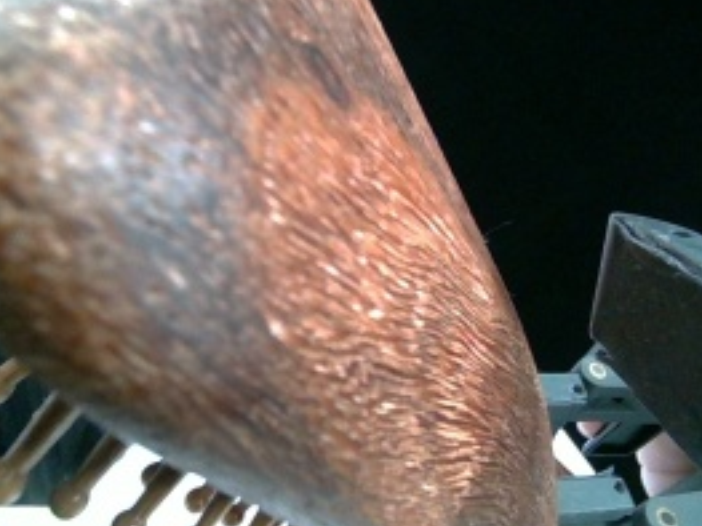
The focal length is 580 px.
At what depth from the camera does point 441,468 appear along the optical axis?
6.5 cm

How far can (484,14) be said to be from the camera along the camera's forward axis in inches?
43.74

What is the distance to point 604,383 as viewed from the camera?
16.4 centimetres

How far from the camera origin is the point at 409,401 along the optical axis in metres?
0.06

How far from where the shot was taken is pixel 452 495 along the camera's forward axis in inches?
2.65

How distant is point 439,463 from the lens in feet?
0.21

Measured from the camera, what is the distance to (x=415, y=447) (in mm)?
61

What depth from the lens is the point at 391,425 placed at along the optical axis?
5.8 centimetres

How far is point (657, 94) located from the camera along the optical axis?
3.360 ft
